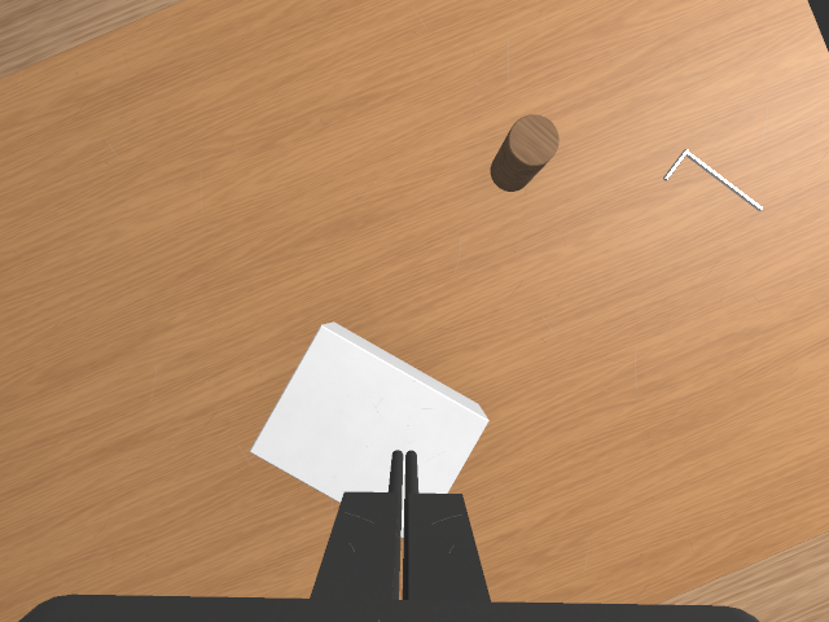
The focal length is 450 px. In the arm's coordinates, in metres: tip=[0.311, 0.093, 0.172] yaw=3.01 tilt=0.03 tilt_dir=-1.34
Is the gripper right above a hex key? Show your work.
Hex key: pixel (713, 174)
Where the gripper would land: (407, 407)
Offset right in the image: about 0.205 m
Offset up in the image: about 0.157 m
Image right, in the arm's axes = (cos(yaw), sin(yaw)) = (cos(3.01), sin(3.01)) = (-0.991, 0.131)
Image up, in the arm's axes = (-sin(yaw), cos(yaw)) = (-0.131, -0.991)
Move = offset right * image right + offset up * image up = 0.205 * (-0.991, 0.131) + 0.157 * (-0.131, -0.991) = (-0.224, -0.129) m
Target = tip + move = (0.311, 0.093) + (-0.224, -0.129) = (0.087, -0.036) m
Length of the move = sqrt((-0.224)^2 + (-0.129)^2) = 0.258 m
Lined up (within 0.02 m)? 0.258 >= 0.02, so no
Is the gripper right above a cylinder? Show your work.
Cylinder: pixel (525, 152)
Where the gripper would land: (407, 407)
Offset right in the image: about 0.062 m
Offset up in the image: about 0.148 m
Image right, in the arm's axes = (cos(yaw), sin(yaw)) = (cos(3.01), sin(3.01)) = (-0.991, 0.131)
Image up, in the arm's axes = (-sin(yaw), cos(yaw)) = (-0.131, -0.991)
Move = offset right * image right + offset up * image up = 0.062 * (-0.991, 0.131) + 0.148 * (-0.131, -0.991) = (-0.081, -0.139) m
Target = tip + move = (0.311, 0.093) + (-0.081, -0.139) = (0.230, -0.046) m
Length of the move = sqrt((-0.081)^2 + (-0.139)^2) = 0.161 m
Lined up (within 0.02 m)? 0.161 >= 0.02, so no
